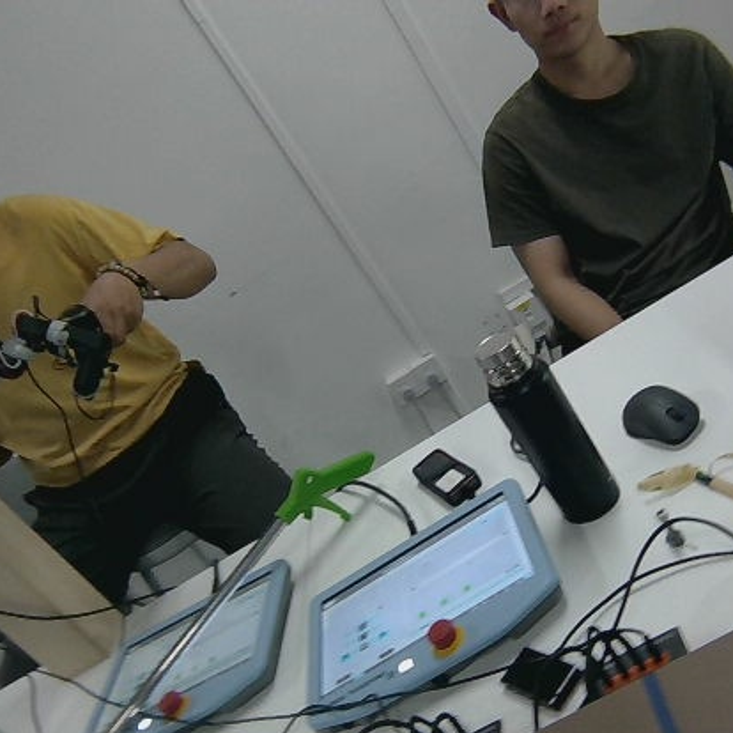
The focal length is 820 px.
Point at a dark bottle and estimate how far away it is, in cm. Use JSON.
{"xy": [526, 397], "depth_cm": 81.6}
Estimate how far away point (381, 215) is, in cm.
229.9
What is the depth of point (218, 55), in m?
2.07
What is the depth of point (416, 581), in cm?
92.8
